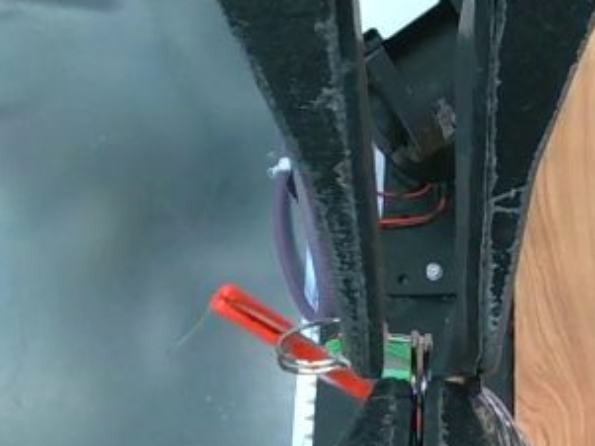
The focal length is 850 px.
distance from camera to pixel [121, 310] ... 23 inches.
depth of pixel [512, 89] ... 4 inches.
distance camera to pixel [514, 326] ... 19 inches.
